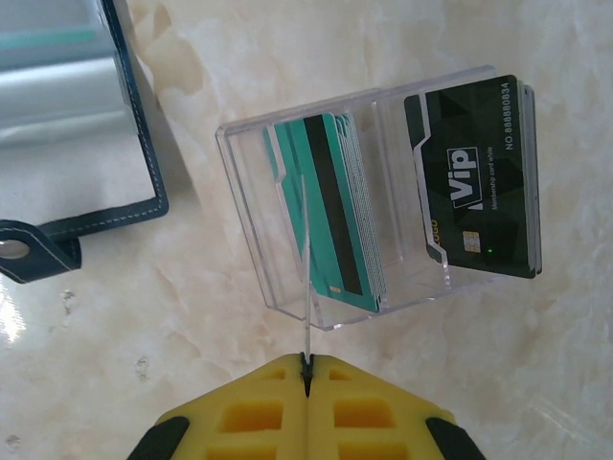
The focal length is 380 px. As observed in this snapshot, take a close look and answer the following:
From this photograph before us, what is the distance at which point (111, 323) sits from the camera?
0.640 feet

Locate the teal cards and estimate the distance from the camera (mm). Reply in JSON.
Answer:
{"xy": [335, 211], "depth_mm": 170}

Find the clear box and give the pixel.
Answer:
(249, 192)

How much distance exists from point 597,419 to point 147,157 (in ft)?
1.465

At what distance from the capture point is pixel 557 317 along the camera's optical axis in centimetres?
30.5

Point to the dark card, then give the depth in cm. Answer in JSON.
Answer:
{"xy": [473, 172], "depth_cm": 17.3}

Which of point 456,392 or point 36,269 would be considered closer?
point 36,269

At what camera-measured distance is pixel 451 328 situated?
27.0 cm

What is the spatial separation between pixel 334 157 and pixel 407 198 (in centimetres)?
9.2

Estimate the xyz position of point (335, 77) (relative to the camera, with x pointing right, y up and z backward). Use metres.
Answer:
(0.016, 0.085, -0.204)

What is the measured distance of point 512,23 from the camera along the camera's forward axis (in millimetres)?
232

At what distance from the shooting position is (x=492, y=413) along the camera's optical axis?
30.5 centimetres

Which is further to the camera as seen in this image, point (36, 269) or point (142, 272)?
point (142, 272)

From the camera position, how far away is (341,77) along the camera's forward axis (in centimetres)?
20.5

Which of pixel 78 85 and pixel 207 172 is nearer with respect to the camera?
pixel 78 85

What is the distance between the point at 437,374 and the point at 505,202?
0.160 meters

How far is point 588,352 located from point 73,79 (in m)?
0.421

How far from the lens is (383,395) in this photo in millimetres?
71

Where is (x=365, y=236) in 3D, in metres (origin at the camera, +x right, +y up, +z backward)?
(0.026, -0.001, -0.168)

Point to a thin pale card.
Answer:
(307, 295)

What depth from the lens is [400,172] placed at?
0.751 feet
